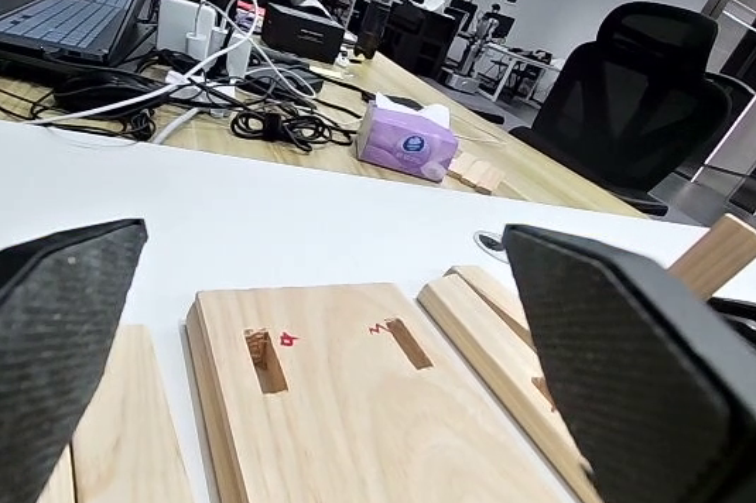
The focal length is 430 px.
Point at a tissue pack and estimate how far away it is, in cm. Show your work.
Pixel: (407, 140)
Opposite edges: (362, 122), (456, 149)
Apparent size = sqrt((456 - 362)^2 + (149 - 122)^2) = 98 px
True size: about 13.4 cm
Depth = focal length * true size / apparent size = 430 * 13.4 / 98 = 58.8 cm
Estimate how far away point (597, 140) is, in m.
1.256
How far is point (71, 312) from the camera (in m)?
0.068
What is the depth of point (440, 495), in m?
0.181
